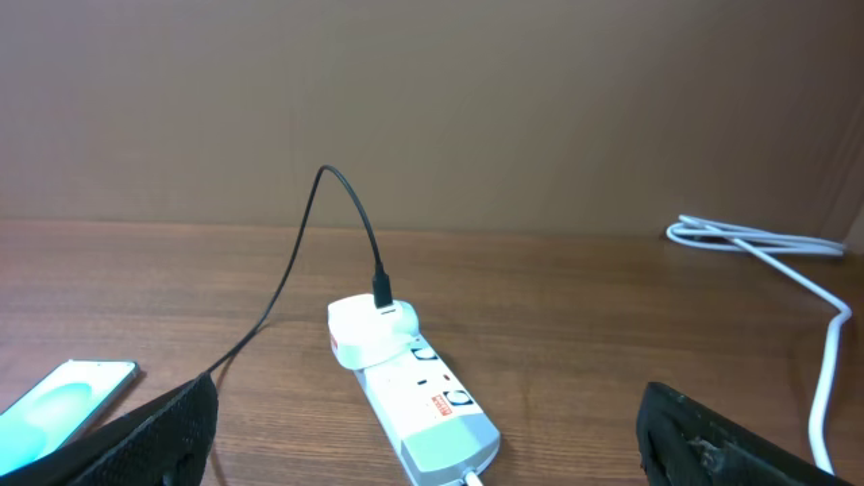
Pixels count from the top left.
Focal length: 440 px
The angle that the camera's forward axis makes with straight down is 65 degrees.
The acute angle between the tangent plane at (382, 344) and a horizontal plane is 73 degrees.
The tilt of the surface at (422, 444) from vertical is 88 degrees.
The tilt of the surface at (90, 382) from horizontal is 2 degrees.
